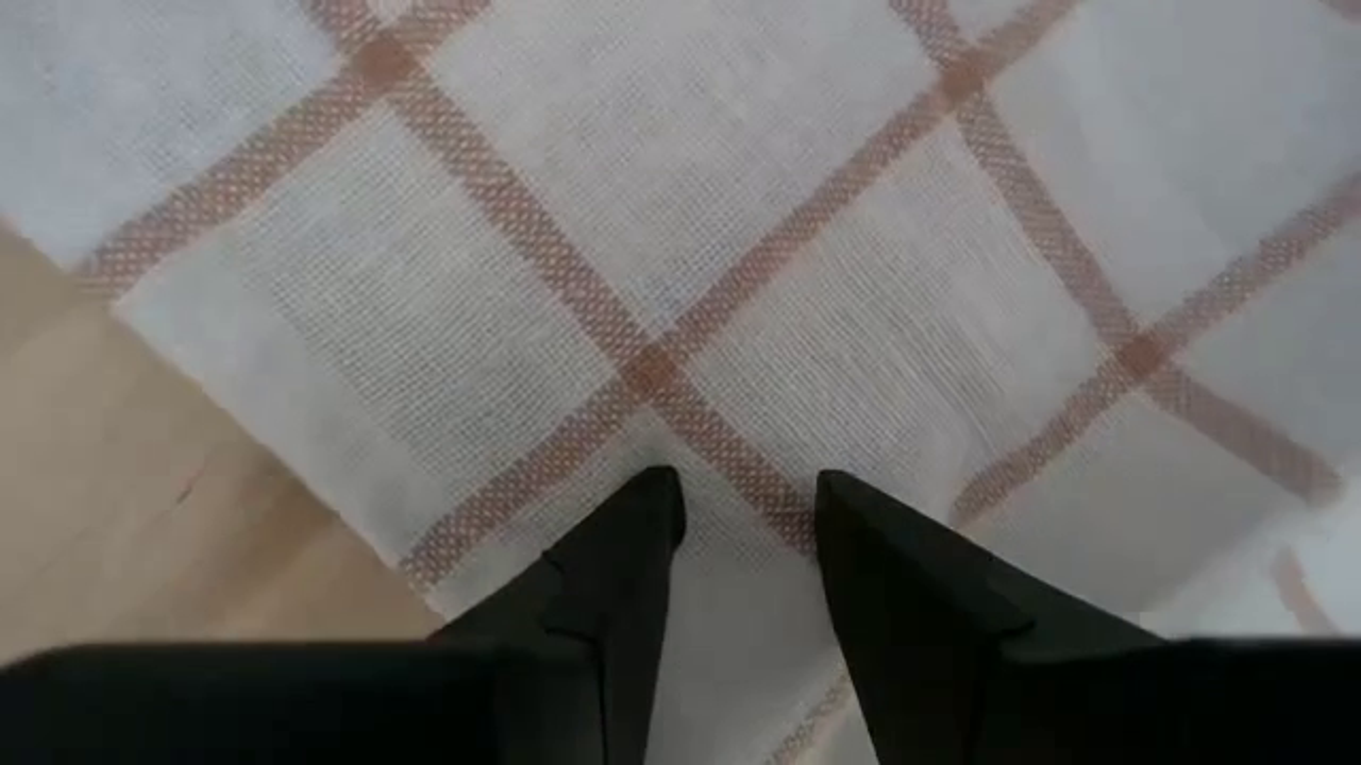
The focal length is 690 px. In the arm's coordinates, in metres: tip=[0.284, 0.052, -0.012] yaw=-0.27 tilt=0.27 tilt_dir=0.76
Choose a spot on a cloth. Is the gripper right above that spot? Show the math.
Cloth: pixel (541, 245)
Spot straight below the gripper: (749, 508)
Error right in the picture ≈ -0.032 m
Error up in the picture ≈ 0.041 m
Picture right, in the arm's axes = (cos(yaw), sin(yaw)) = (cos(-0.27), sin(-0.27)) = (0.964, -0.267)
Picture up, in the arm's axes = (-sin(yaw), cos(yaw)) = (0.267, 0.964)
Move = error right × picture right + error up × picture up = -0.032 × (0.964, -0.267) + 0.041 × (0.267, 0.964) = (-0.020, 0.048) m
New position = tip + move = (0.284, 0.052) + (-0.020, 0.048) = (0.264, 0.100) m
Length of the move = √((-0.020)² + 0.048²) = 0.052 m
Lined up (within 0.02 m)? 0.052 ≥ 0.02, so no
